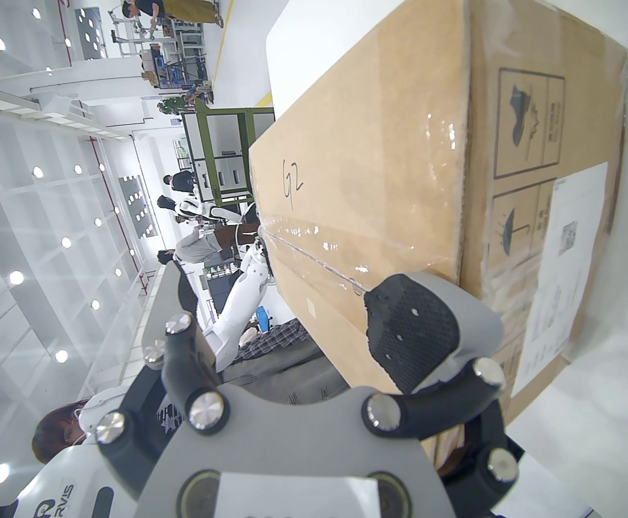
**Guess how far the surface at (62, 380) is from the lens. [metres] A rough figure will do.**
4.4

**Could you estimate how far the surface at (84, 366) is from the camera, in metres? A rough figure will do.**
4.9

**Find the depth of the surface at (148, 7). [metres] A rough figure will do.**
2.8

